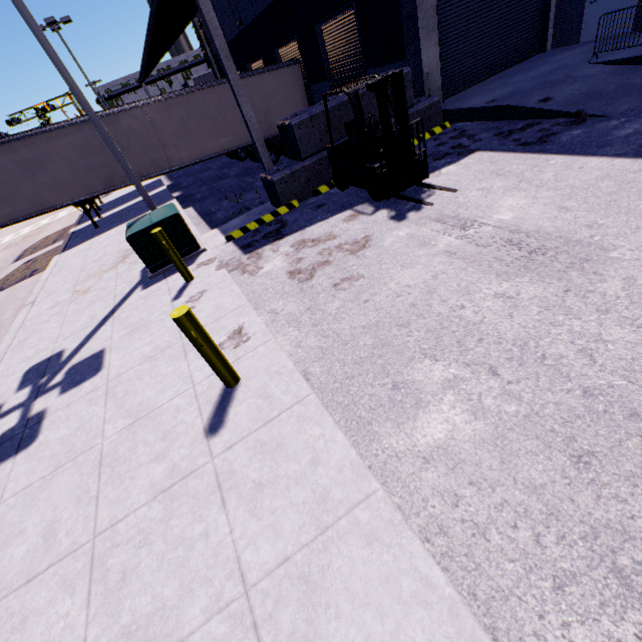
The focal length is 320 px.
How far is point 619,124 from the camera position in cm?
645

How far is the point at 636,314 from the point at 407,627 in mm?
3490

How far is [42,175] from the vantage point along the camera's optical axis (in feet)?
43.1

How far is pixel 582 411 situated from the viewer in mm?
2693

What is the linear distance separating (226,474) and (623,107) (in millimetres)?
10412

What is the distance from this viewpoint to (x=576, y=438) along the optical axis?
2559 mm

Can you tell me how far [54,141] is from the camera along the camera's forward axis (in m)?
12.9

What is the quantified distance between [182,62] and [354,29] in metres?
68.0

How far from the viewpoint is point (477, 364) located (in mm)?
3344

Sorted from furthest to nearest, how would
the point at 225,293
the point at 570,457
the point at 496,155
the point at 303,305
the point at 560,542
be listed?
the point at 496,155 > the point at 225,293 > the point at 303,305 > the point at 570,457 > the point at 560,542

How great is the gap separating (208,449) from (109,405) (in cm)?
210

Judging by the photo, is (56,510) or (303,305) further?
(303,305)

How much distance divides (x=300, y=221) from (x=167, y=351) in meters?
4.53

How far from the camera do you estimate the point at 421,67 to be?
9898 millimetres

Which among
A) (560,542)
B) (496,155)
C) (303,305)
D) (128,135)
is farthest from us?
(128,135)

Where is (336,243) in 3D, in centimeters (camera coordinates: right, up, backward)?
(31, 156, -643)

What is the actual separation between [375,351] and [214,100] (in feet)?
52.4

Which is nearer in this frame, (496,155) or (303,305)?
(303,305)

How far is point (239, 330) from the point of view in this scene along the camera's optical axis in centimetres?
493

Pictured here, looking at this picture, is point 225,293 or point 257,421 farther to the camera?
point 225,293

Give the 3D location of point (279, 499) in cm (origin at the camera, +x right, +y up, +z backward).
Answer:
(-36, -155, -279)

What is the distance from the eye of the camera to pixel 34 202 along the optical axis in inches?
527

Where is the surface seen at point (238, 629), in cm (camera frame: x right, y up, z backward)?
(-57, -212, -221)
